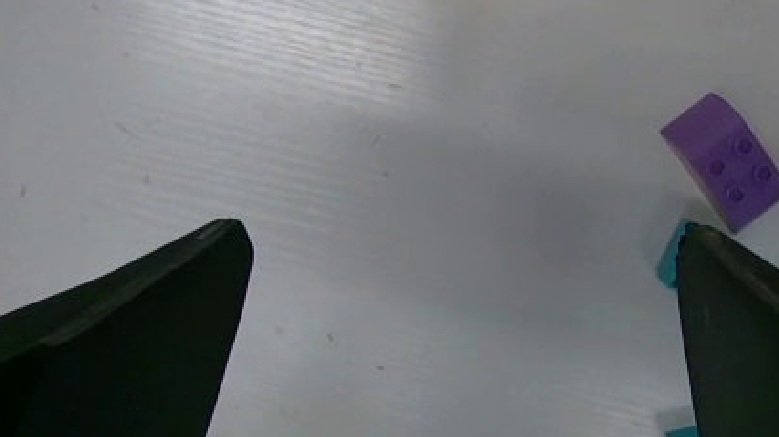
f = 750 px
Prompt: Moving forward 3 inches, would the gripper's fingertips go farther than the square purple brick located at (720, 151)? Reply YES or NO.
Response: NO

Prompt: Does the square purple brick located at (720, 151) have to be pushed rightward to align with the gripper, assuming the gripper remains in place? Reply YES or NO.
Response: NO

